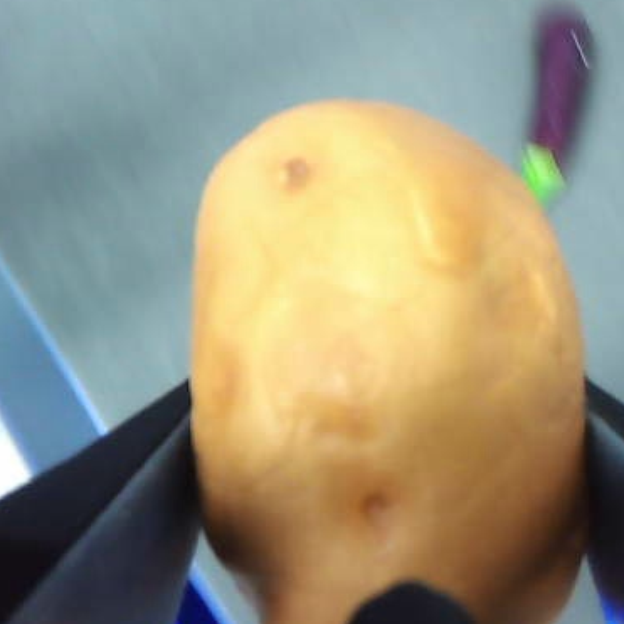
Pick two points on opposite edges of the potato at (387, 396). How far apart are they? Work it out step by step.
Real size ≈ 6.1 cm
Edge pixels: (387, 105), (387, 586)
Size in the image = 586 - 105 = 481 px
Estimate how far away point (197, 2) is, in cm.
61.0
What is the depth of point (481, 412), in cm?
8.8
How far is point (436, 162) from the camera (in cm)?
9.8
